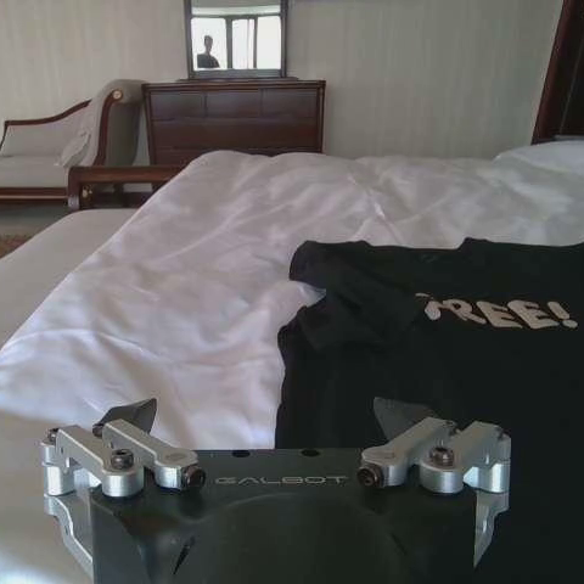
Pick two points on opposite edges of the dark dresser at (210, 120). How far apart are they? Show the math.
Actual size ≈ 113.0 cm
Endpoints: (147, 125), (322, 113)
Size in the image = sqrt((322 - 147)^2 + (125 - 113)^2) = 175 px
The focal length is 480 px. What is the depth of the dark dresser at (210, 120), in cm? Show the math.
Depth = focal length * actual size / size in the image = 480 * 113.0 / 175 = 309.9 cm
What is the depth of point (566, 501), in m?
0.301
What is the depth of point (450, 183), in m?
1.199
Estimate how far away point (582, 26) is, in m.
3.042
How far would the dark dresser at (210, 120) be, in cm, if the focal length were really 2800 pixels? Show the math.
Depth = focal length * actual size / size in the image = 2800 * 113.0 / 175 = 1808.0 cm
